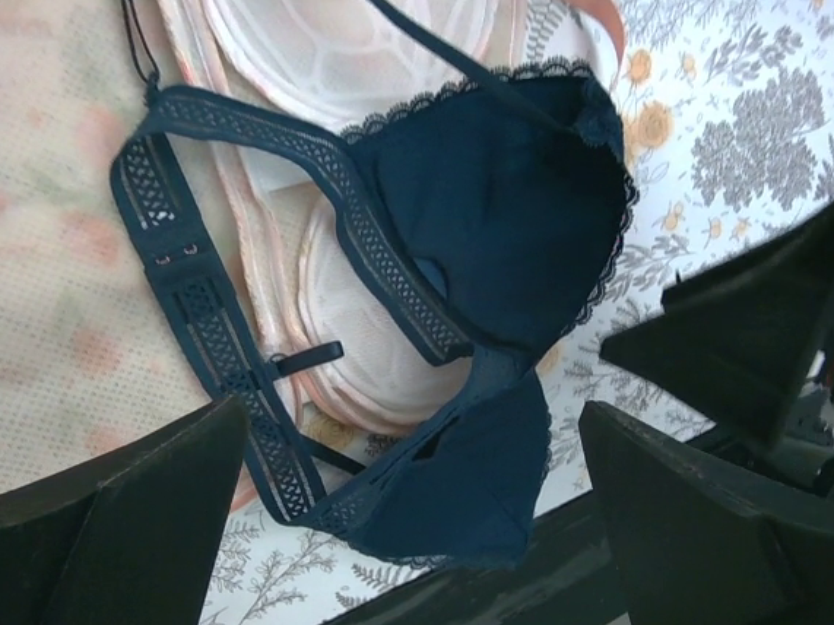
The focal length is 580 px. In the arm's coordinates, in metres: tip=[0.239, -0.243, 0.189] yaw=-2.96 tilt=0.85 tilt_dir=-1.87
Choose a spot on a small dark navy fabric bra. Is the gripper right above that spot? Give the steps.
Small dark navy fabric bra: at (482, 197)
Spot straight below the gripper: (274, 337)
Gap right in the picture ≈ 0.103 m
Gap up in the picture ≈ 0.069 m
Picture right, in the arm's axes = (cos(yaw), sin(yaw)) = (cos(-2.96), sin(-2.96)) = (-0.984, -0.181)
Picture up, in the arm's axes = (-sin(yaw), cos(yaw)) = (0.181, -0.984)
Move = gap right * picture right + gap up * picture up = 0.103 * (-0.984, -0.181) + 0.069 * (0.181, -0.984) = (-0.089, -0.087) m
Target = tip + move = (0.239, -0.243) + (-0.089, -0.087) = (0.150, -0.330) m
Distance to move = sqrt((-0.089)^2 + (-0.087)^2) = 0.124 m
Lined up (within 0.02 m)? 0.124 >= 0.02, so no
